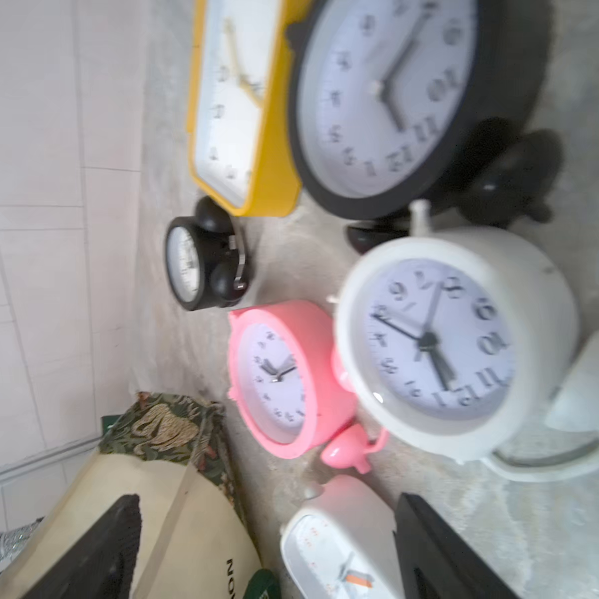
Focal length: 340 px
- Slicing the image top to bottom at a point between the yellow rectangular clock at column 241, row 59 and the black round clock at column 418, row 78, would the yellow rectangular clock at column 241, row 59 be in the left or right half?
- left
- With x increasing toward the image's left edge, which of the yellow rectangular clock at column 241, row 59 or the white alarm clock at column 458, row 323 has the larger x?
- the yellow rectangular clock
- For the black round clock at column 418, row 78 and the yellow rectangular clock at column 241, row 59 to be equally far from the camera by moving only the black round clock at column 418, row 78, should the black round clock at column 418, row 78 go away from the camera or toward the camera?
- away from the camera
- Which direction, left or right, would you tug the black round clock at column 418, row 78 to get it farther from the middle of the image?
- right
